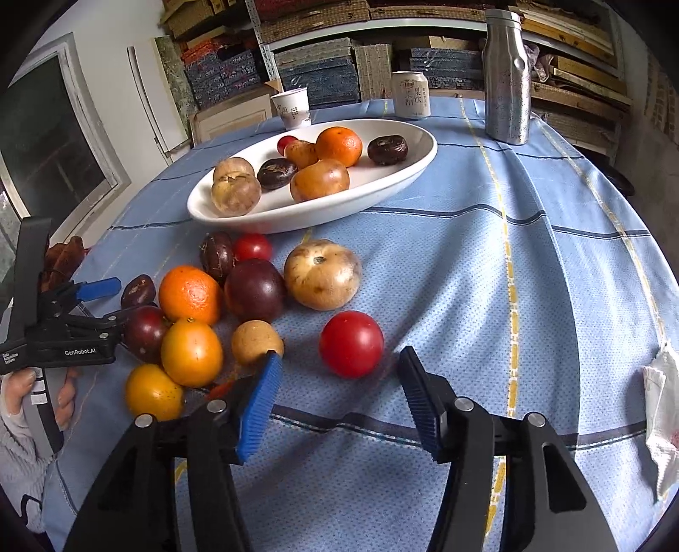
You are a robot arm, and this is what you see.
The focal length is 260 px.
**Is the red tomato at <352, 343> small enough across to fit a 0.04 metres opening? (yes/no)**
yes

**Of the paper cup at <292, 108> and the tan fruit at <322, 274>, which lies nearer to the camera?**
the tan fruit

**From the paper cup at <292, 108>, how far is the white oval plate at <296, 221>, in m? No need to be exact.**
0.39 metres

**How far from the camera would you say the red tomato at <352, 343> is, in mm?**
108 millimetres

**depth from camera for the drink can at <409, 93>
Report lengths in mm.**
329 millimetres

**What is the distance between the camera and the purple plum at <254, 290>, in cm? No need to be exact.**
14 centimetres

